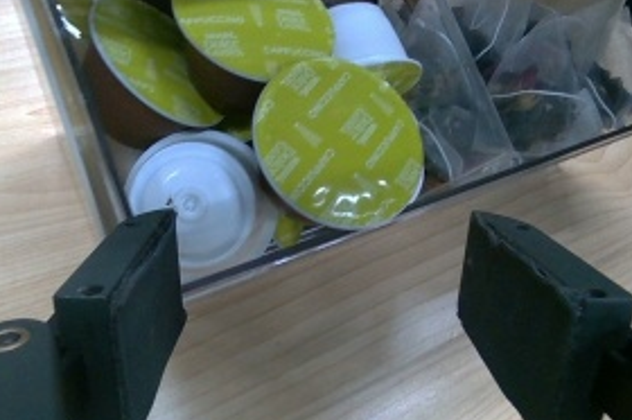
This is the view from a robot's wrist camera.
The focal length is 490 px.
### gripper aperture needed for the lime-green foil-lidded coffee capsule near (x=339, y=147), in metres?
0.053

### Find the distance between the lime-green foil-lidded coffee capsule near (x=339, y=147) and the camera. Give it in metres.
0.139

